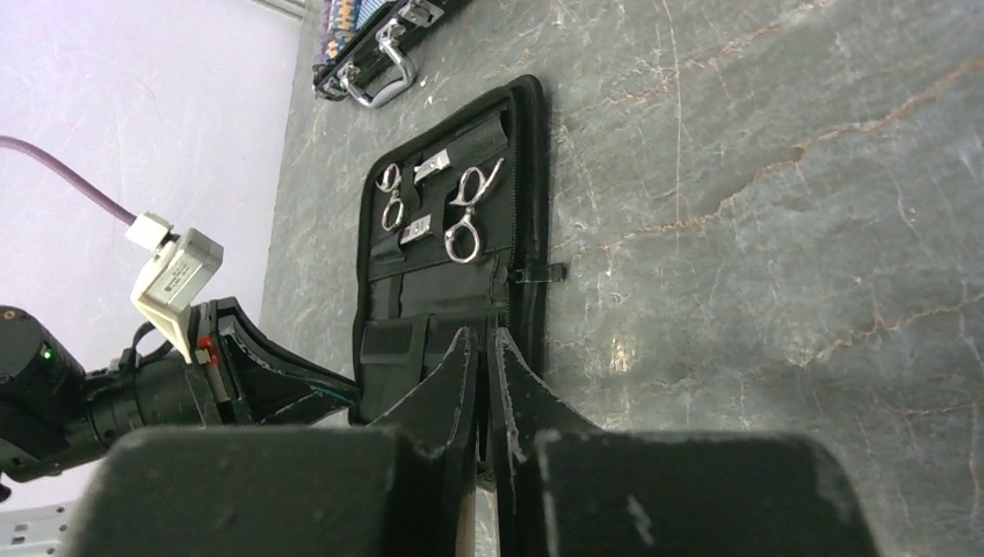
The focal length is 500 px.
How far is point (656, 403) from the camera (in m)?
0.186
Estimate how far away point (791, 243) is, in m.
0.154
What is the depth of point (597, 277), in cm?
21.8
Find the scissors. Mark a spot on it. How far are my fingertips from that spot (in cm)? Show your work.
Where the fingertips would meet: at (485, 338), depth ≈ 14.9 cm
Scissors: at (486, 180), depth ≈ 27.7 cm
Ahead = object depth − fingertip depth = 27.7 − 14.9 = 12.8 cm
Right of the fingertips ≈ 0.0 cm
Down from the fingertips ≈ -7.2 cm
Straight-line distance = √(ahead² + right² + down²) = √(12.8² + 0.0² + (-7.2)²) = 14.7 cm
